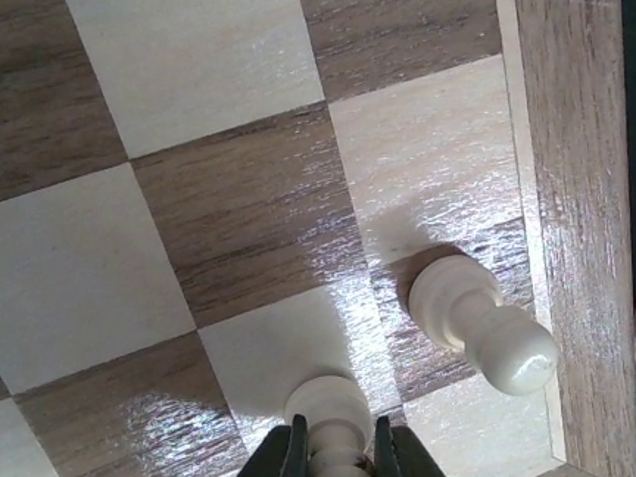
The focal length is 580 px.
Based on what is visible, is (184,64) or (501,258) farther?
(501,258)

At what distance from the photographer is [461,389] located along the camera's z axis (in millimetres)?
113

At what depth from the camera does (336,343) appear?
0.103 m

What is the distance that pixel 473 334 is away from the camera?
0.287 ft

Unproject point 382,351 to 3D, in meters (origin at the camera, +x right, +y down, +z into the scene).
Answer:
(0.012, 0.021, 0.106)

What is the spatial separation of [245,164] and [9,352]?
0.046 metres

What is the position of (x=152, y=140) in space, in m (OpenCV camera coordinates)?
(-0.024, -0.014, 0.085)

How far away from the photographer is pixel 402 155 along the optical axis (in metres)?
0.095

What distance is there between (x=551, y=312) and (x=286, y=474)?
0.067m

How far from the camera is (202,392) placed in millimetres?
100

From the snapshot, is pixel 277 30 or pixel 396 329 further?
pixel 396 329

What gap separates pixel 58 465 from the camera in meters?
0.098

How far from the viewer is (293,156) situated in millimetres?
91

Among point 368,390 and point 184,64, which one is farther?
point 368,390

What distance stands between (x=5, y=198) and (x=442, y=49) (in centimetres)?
6.9

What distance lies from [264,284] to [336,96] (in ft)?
0.107

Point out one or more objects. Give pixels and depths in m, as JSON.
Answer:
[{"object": "light tan pawn", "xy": [340, 465], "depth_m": 0.083}]

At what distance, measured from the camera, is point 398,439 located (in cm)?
8.2
